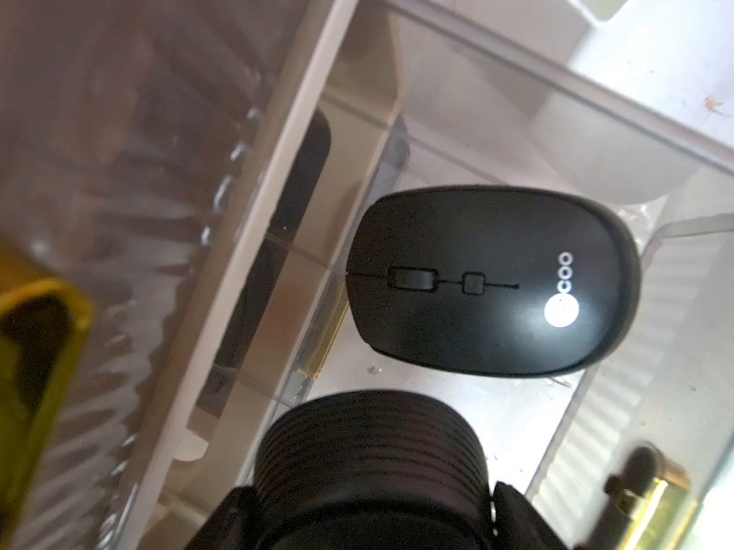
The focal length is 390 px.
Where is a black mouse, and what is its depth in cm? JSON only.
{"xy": [494, 280], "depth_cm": 12.3}
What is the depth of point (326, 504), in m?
0.077
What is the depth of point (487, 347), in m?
0.125
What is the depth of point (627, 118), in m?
0.086
